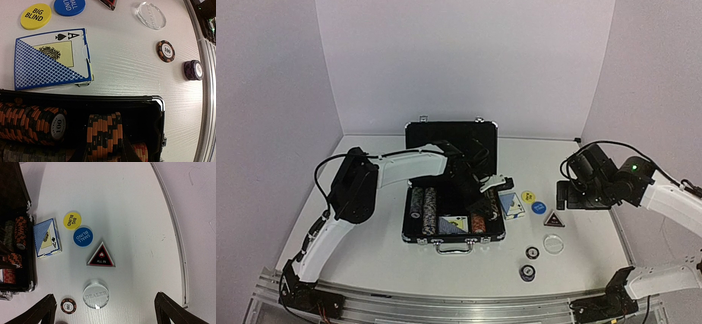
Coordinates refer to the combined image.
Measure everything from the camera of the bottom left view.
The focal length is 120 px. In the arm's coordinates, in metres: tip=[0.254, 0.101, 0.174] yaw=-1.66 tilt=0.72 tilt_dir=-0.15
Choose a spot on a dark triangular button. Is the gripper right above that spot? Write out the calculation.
Dark triangular button: pixel (101, 256)
Where the gripper would land: (100, 283)
Gap right in the picture ≈ 0.002 m
Gap up in the picture ≈ 0.066 m
Picture right, in the arm's axes = (cos(yaw), sin(yaw)) = (cos(-1.66), sin(-1.66)) = (-0.089, -0.996)
Picture up, in the arm's axes = (-sin(yaw), cos(yaw)) = (0.996, -0.089)
Move = gap right × picture right + gap up × picture up = 0.002 × (-0.089, -0.996) + 0.066 × (0.996, -0.089) = (0.066, -0.008) m
Target = tip + move = (0.254, 0.101) + (0.066, -0.008) = (0.320, 0.093) m
Length of the move = √(0.066² + (-0.008)²) = 0.066 m
Lined up (within 0.02 m)? 0.066 ≥ 0.02, so no
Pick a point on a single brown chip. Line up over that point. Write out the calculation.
Single brown chip: pixel (68, 306)
Where the gripper would land: (100, 283)
Gap right in the picture ≈ -0.080 m
Gap up in the picture ≈ -0.058 m
Picture right, in the arm's axes = (cos(yaw), sin(yaw)) = (cos(-1.66), sin(-1.66)) = (-0.089, -0.996)
Picture up, in the arm's axes = (-sin(yaw), cos(yaw)) = (0.996, -0.089)
Move = gap right × picture right + gap up × picture up = -0.080 × (-0.089, -0.996) + (-0.058) × (0.996, -0.089) = (-0.051, 0.085) m
Target = tip + move = (0.254, 0.101) + (-0.051, 0.085) = (0.203, 0.186) m
Length of the move = √((-0.051)² + 0.085²) = 0.099 m
Lined up to begin with (within 0.02 m)? 0.099 ≥ 0.02, so no
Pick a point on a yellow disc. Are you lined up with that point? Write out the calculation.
Yellow disc: pixel (72, 221)
Where the gripper would land: (100, 283)
Gap right in the picture ≈ -0.076 m
Gap up in the picture ≈ 0.160 m
Picture right, in the arm's axes = (cos(yaw), sin(yaw)) = (cos(-1.66), sin(-1.66)) = (-0.089, -0.996)
Picture up, in the arm's axes = (-sin(yaw), cos(yaw)) = (0.996, -0.089)
Move = gap right × picture right + gap up × picture up = -0.076 × (-0.089, -0.996) + 0.160 × (0.996, -0.089) = (0.166, 0.061) m
Target = tip + move = (0.254, 0.101) + (0.166, 0.061) = (0.420, 0.162) m
Length of the move = √(0.166² + 0.061²) = 0.177 m
Lined up (within 0.02 m)? 0.177 ≥ 0.02, so no
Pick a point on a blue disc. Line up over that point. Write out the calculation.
Blue disc: pixel (83, 237)
Where the gripper would land: (100, 283)
Gap right in the picture ≈ -0.043 m
Gap up in the picture ≈ 0.116 m
Picture right, in the arm's axes = (cos(yaw), sin(yaw)) = (cos(-1.66), sin(-1.66)) = (-0.089, -0.996)
Picture up, in the arm's axes = (-sin(yaw), cos(yaw)) = (0.996, -0.089)
Move = gap right × picture right + gap up × picture up = -0.043 × (-0.089, -0.996) + 0.116 × (0.996, -0.089) = (0.119, 0.033) m
Target = tip + move = (0.254, 0.101) + (0.119, 0.033) = (0.373, 0.134) m
Length of the move = √(0.119² + 0.033²) = 0.123 m
Lined up to begin with (within 0.02 m)? 0.123 ≥ 0.02, so no
